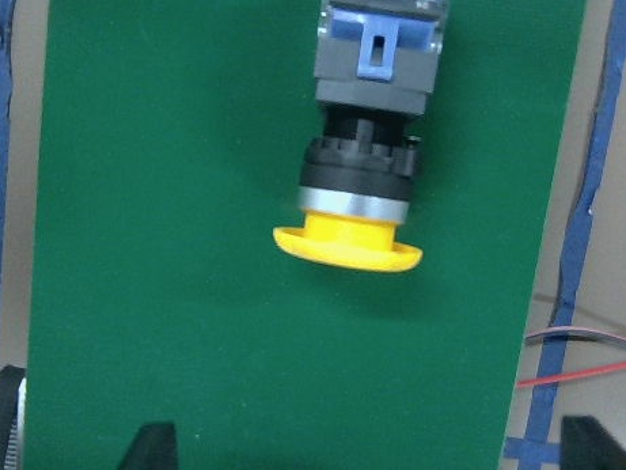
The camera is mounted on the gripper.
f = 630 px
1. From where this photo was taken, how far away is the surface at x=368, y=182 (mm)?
Estimated at 154 mm.
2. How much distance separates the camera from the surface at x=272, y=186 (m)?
0.182 m or so.
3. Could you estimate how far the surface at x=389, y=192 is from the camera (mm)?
156 mm.
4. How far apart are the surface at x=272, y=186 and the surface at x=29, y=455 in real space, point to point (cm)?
My estimate is 11.3 cm.
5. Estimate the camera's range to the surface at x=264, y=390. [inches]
It's about 7.7 in away.
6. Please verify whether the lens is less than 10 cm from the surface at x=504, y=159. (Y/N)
N.
